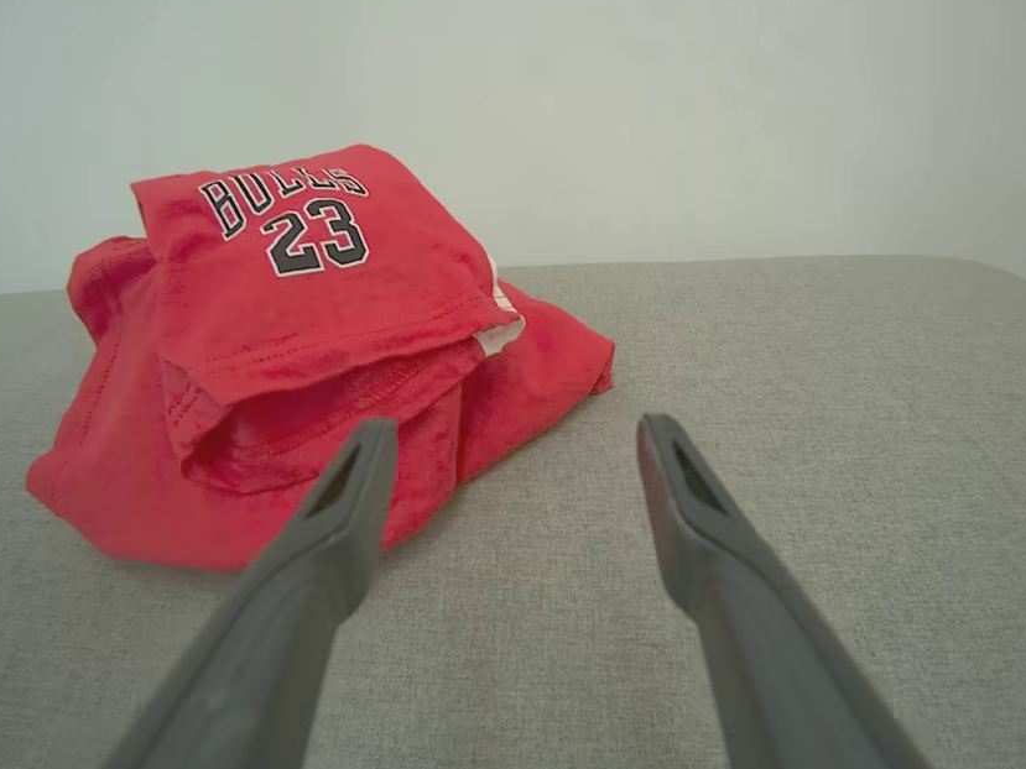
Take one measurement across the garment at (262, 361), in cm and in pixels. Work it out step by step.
Physical span ~ 22.3 cm
Edges: (79, 389), (570, 316)
Span in the image = sqrt((570 - 79)**2 + (389 - 316)**2) = 496 px
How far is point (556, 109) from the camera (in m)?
0.570
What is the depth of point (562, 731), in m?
0.192
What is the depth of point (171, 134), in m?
0.591
